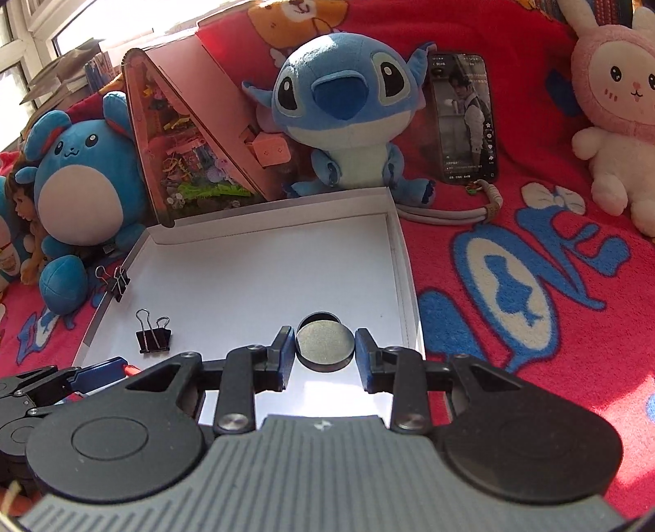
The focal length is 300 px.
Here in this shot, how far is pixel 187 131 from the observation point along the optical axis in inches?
11.67

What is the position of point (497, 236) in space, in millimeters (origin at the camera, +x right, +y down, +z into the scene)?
(169, -23, 262)

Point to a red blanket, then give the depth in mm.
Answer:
[511,286], 218 mm

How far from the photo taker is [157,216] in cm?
36.7

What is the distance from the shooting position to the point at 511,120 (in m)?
0.300

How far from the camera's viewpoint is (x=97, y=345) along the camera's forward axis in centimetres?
23.8

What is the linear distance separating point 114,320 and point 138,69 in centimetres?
26.6

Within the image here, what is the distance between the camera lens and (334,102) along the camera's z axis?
0.787 feet

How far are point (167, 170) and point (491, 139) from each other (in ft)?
1.309

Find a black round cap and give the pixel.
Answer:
[325, 346]

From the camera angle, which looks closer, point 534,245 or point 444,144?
point 534,245

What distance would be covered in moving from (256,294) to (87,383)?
17.1 centimetres

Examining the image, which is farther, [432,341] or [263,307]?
[263,307]

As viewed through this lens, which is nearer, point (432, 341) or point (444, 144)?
point (432, 341)

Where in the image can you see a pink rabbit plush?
(614, 122)

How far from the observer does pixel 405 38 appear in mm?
281

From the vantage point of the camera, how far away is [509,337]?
191 mm

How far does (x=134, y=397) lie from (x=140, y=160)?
336 mm

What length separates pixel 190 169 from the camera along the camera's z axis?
1.073 feet

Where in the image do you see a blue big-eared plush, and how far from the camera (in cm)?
(348, 107), 24.1 cm

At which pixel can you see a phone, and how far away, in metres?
(464, 119), 0.307 metres

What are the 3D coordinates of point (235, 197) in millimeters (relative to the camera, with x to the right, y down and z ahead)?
(-102, -72, 338)
